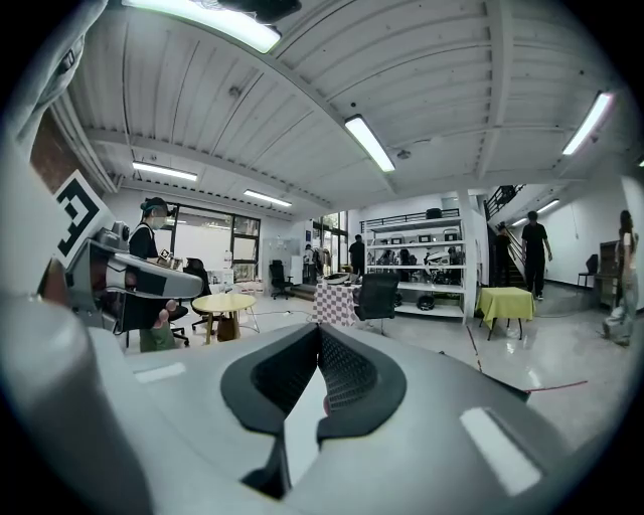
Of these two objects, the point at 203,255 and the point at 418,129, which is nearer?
the point at 418,129

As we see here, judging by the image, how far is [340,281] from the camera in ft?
7.169

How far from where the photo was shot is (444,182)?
103.30 inches

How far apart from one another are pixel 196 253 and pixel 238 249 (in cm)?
132.7

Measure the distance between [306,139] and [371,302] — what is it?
2458mm

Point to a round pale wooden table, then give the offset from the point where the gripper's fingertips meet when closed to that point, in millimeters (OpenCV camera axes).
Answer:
(223, 301), offset (-903, 402, 1152)

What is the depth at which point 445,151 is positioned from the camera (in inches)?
72.09

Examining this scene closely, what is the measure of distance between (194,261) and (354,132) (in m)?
2.803

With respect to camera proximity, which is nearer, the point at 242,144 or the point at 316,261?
the point at 242,144

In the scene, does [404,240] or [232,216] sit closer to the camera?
[404,240]

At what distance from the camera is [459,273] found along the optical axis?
2.688 meters

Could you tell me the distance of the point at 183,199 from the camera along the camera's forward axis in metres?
3.384

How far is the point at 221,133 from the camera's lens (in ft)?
5.412

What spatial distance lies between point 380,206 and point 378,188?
306.7cm

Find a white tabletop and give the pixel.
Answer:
(301, 432)

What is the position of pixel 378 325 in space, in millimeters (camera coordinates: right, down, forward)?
(1003, 1260, 2408)

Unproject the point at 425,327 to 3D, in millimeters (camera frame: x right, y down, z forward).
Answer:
(1741, 1249, 2115)

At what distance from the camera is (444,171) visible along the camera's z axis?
2.367 m

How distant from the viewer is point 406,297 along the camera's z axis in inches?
129.67
